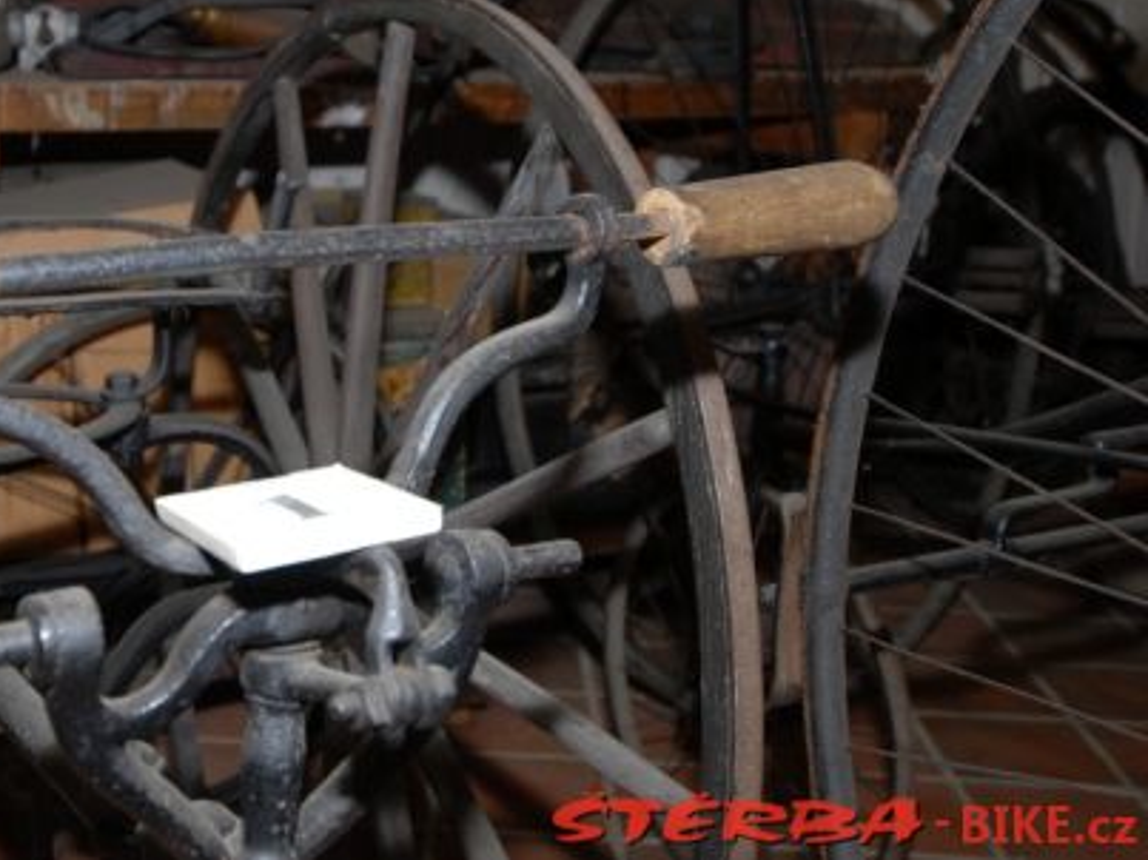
<question>Of pixel (x=294, y=664) and pixel (x=383, y=4), which has the smaller depth?</question>
<answer>pixel (x=294, y=664)</answer>
<question>Are the camera and the wooden handlebar grip at (x=770, y=212) more than 9 ft apart? Answer yes or no.</question>
<answer>no</answer>
<question>I'd like the distance from the camera to pixel (x=616, y=172).</question>
<answer>approx. 4.6 ft</answer>
<question>Tell me the distance between the camera and pixel (x=605, y=175).</question>
<answer>approx. 4.6 ft</answer>
<question>Can you measure pixel (x=605, y=175) to the wooden handlebar grip at (x=770, y=212)?</question>
<answer>approx. 0.6 ft</answer>
